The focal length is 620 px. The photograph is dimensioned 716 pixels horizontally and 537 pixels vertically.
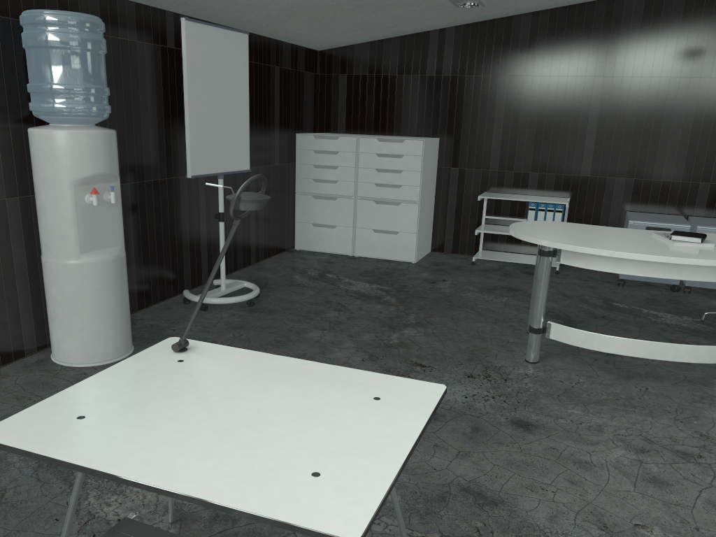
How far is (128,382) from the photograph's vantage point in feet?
5.38

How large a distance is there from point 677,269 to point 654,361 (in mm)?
803

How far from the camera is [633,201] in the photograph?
5690mm

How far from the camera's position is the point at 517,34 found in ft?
18.8

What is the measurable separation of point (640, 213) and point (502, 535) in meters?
4.28

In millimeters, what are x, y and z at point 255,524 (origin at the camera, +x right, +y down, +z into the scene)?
(-352, 881, 2132)

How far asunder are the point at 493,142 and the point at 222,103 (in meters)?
2.89

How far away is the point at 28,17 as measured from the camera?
2.89 metres

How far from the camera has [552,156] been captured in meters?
5.85

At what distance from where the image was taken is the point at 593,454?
2.64 metres

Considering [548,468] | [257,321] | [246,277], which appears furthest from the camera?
[246,277]

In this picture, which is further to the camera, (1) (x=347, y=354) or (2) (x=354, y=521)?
(1) (x=347, y=354)

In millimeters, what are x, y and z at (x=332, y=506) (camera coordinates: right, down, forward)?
(-48, 446, 1160)

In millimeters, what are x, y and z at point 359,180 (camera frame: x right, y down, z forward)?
(17, -842, 5949)

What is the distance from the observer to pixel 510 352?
3754 millimetres

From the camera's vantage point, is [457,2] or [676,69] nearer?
[457,2]

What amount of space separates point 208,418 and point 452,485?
1.26 m

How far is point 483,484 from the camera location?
240 centimetres

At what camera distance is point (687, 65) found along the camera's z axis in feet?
17.4

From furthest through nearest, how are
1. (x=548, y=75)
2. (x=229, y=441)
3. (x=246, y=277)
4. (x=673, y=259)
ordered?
1. (x=548, y=75)
2. (x=246, y=277)
3. (x=673, y=259)
4. (x=229, y=441)

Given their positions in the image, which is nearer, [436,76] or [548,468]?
[548,468]

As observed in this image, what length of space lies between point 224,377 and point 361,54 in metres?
5.23

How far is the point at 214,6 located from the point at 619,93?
357 cm
